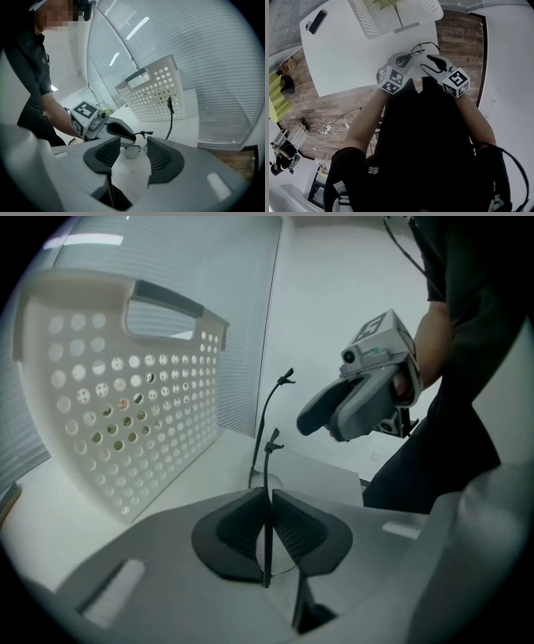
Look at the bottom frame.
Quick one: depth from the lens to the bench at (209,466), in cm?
18.5
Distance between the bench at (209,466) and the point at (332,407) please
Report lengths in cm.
20.1
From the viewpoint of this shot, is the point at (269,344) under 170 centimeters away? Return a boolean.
True
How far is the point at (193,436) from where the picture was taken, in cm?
17.5
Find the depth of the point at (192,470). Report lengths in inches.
6.8
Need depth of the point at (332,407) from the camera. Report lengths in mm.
154
